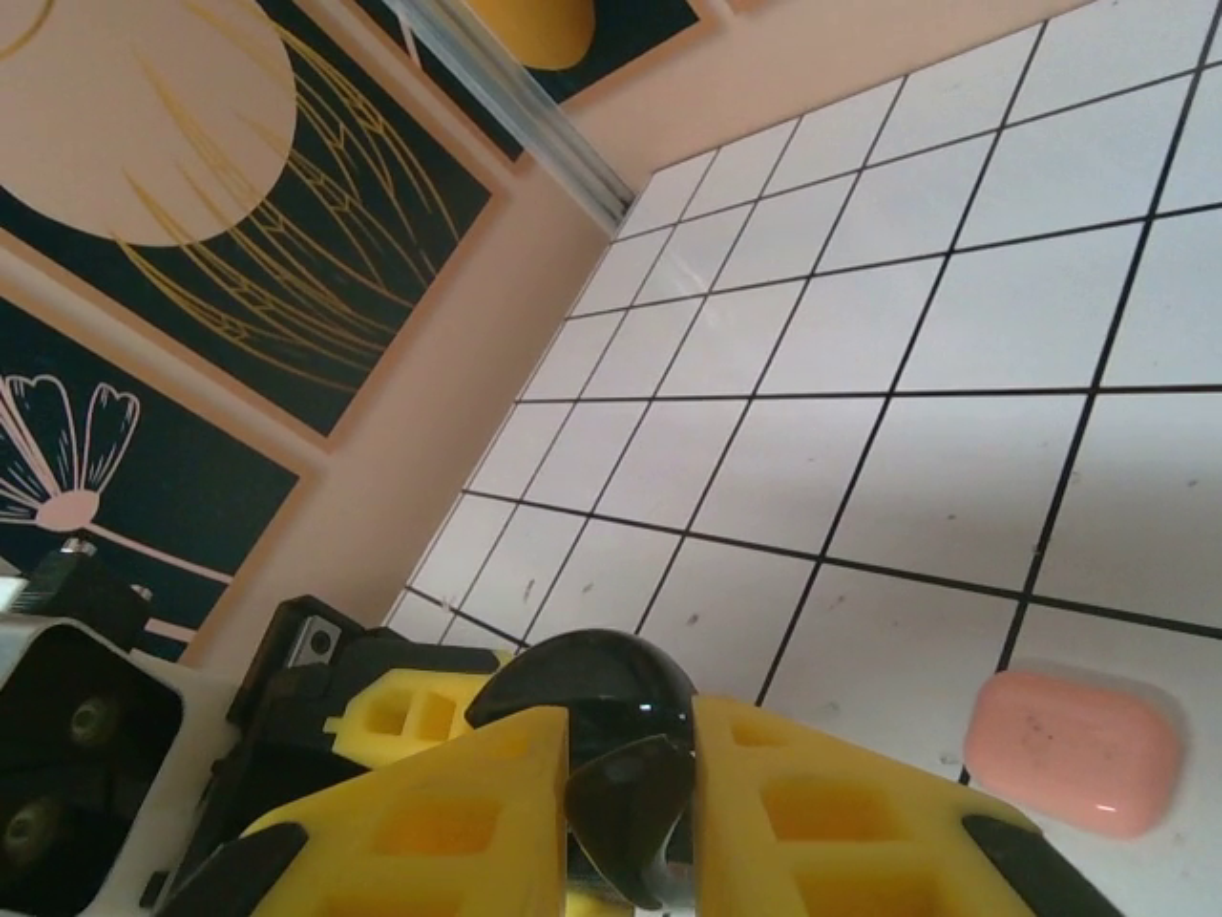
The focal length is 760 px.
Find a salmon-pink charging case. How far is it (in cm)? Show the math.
Pixel: (1079, 753)
Opposite edges: (1055, 816), (1092, 686)
Size in the image = sqrt((1092 - 1055)^2 + (816 - 686)^2) = 135 px
Real size ≈ 4.4 cm
Depth = focal length * real size / size in the image = 760 * 4.4 / 135 = 24.8 cm
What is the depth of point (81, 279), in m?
0.588
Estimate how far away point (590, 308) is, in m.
0.729
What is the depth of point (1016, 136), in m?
0.448
